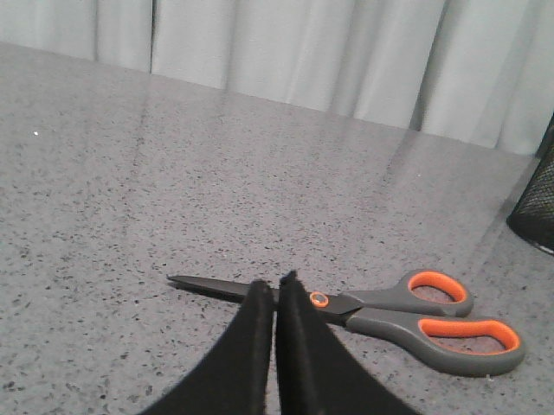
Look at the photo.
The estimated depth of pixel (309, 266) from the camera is 272 millimetres.
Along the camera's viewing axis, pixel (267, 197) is 344 millimetres out.
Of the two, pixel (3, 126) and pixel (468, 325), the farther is pixel (3, 126).
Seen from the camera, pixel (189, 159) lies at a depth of 372 millimetres.
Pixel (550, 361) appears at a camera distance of 250 millimetres.
